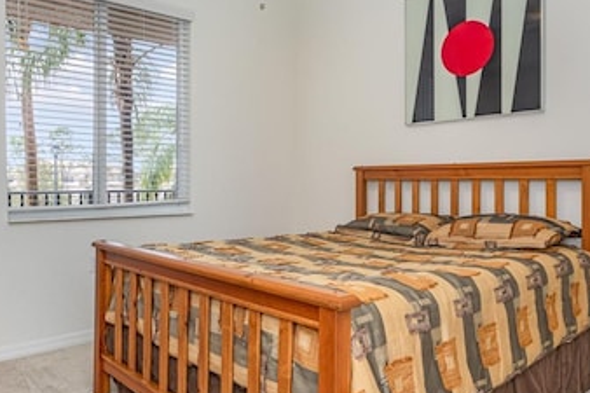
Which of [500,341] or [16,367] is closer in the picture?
[500,341]

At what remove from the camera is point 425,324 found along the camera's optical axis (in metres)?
1.61

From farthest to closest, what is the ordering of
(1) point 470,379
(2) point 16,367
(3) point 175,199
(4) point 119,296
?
(3) point 175,199 → (2) point 16,367 → (4) point 119,296 → (1) point 470,379

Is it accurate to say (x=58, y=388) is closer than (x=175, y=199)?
Yes

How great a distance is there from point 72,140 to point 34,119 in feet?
0.86

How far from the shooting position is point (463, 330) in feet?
5.82

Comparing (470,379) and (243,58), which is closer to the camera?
(470,379)

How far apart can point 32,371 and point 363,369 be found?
216 cm

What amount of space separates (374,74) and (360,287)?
256 centimetres

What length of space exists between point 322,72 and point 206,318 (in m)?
2.91

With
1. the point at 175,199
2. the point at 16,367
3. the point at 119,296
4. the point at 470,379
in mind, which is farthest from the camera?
the point at 175,199

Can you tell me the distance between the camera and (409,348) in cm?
153

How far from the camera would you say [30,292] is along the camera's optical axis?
3.00 metres

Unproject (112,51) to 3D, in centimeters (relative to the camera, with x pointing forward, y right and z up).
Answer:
(335, -122, 96)

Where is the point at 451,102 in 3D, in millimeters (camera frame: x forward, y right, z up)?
(3397, 976, 599)

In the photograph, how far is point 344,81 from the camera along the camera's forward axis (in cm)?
410

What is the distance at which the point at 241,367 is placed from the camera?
5.53 ft

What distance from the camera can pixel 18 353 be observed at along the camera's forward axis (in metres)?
2.93

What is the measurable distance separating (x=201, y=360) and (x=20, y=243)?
174cm

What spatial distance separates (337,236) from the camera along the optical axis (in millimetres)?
3274

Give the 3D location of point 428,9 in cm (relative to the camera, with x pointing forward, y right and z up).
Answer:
(350, 86, 123)

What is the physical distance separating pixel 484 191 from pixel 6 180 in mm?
2826

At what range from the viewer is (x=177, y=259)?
6.44 ft
